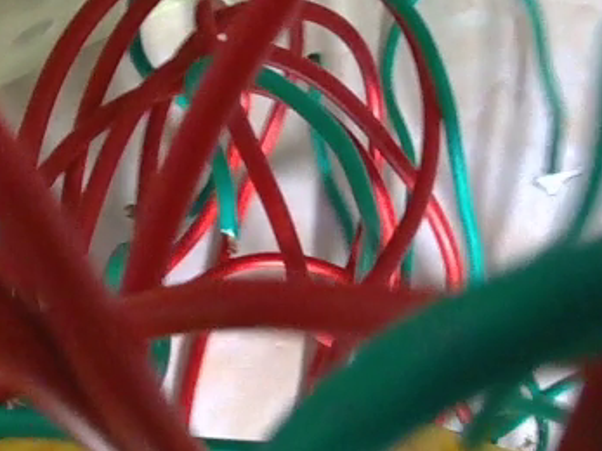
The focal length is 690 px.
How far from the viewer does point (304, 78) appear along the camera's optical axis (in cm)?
14.3

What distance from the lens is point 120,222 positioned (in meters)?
0.139

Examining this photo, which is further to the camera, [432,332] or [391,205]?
[391,205]

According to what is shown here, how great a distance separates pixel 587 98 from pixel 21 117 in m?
0.156

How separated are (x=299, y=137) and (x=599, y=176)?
0.092 m

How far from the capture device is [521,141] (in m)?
0.189

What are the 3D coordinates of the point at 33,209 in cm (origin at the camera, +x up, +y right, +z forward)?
(0.1, -2.2, 5.5)

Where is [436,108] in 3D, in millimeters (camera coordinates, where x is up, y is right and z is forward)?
(28, 32, 167)

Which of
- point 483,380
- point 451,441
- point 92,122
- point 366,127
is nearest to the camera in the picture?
point 483,380

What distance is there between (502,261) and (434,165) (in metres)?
0.037

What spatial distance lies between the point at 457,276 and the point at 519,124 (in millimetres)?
51

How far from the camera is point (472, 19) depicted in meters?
0.192

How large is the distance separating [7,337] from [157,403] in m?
0.014

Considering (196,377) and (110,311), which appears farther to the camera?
(196,377)

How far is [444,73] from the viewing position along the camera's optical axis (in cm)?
16.9

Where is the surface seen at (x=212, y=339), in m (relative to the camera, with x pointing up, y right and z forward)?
(-0.024, -0.019, 0.142)

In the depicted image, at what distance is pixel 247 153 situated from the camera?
139mm

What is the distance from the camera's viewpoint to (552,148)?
19.3 cm

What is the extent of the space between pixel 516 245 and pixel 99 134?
0.359 feet

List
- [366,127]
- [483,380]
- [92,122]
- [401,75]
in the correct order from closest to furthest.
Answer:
[483,380] → [92,122] → [366,127] → [401,75]

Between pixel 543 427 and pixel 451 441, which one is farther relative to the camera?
pixel 543 427

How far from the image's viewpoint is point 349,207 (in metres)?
0.161

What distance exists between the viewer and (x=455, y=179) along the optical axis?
17.4 cm
